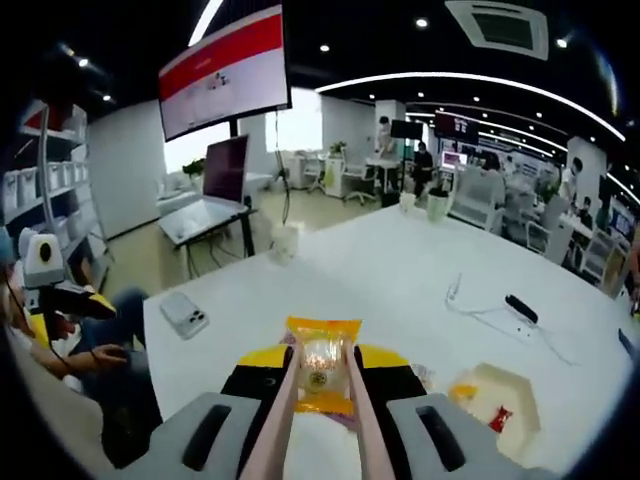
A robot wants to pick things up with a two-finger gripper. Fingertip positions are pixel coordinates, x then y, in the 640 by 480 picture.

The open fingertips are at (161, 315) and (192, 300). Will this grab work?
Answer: Yes

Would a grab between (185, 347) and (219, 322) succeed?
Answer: No

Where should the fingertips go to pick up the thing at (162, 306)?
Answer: [[166, 323], [195, 302]]

